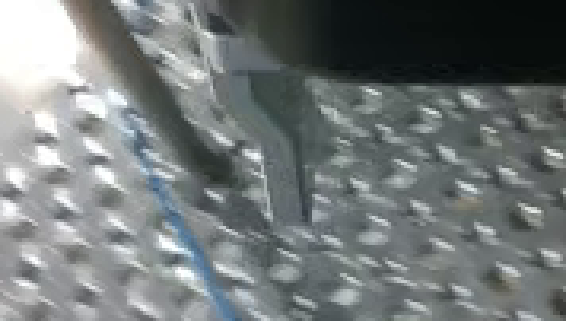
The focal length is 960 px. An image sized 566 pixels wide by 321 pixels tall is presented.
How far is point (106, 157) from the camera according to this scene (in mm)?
314

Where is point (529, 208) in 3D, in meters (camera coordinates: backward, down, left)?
(-0.272, 0.014, -0.071)

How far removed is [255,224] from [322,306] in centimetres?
3.4

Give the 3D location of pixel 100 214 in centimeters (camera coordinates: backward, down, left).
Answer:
(-30.4, 1.7, 5.5)

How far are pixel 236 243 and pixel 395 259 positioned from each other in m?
0.048

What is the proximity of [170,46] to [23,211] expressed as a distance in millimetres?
71

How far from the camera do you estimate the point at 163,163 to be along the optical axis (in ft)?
1.009

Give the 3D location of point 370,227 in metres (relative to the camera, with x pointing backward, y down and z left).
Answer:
(-0.281, 0.020, -0.025)

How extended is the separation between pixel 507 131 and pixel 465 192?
24 millimetres

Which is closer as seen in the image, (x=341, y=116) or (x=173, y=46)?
(x=341, y=116)

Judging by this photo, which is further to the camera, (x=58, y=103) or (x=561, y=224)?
(x=58, y=103)

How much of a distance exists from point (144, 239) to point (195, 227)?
0.016 meters

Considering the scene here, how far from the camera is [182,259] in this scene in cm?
29.1

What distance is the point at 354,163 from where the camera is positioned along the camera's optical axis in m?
0.292

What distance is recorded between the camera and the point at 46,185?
0.314 metres

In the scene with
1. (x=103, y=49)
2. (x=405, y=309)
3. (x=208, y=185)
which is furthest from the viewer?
(x=208, y=185)

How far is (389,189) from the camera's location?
0.937 ft

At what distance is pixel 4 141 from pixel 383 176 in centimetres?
12.4

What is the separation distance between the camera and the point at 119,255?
0.296m

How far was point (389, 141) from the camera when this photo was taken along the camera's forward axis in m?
0.293

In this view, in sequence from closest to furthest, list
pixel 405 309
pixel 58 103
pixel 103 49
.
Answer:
pixel 103 49 → pixel 405 309 → pixel 58 103

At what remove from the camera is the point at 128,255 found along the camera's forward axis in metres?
0.295
